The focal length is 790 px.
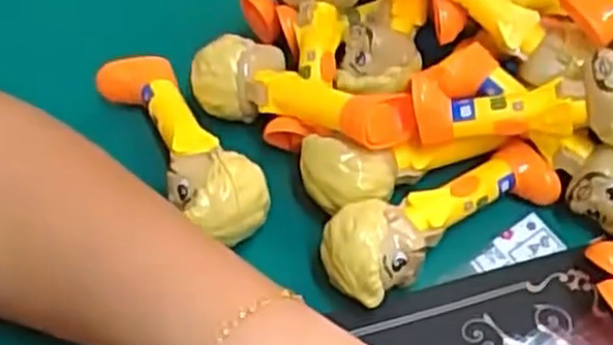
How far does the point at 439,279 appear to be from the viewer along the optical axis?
0.38 metres

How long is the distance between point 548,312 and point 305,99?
158 mm

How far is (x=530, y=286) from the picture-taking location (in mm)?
372

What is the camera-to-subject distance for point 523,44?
40.0 centimetres

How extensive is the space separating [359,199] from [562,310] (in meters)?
0.11

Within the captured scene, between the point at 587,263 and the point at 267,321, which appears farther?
the point at 587,263

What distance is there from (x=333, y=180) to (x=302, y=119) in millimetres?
38

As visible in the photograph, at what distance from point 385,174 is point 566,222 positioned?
101mm

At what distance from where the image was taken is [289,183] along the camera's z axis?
16.75 inches

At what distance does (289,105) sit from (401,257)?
0.10 m

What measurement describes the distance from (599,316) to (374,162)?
13.1cm

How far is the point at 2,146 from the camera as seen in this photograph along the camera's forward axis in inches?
13.10

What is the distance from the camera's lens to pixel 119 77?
1.436 feet

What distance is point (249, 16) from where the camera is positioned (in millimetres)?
471

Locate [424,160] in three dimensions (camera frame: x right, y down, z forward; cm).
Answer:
(6.1, -0.6, 40.1)

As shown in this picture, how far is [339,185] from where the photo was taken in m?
0.38

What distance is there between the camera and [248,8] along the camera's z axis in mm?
468

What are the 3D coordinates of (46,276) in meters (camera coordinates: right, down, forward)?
(-0.094, 0.039, 0.312)

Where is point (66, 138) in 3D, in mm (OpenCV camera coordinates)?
(-99, -13, 357)
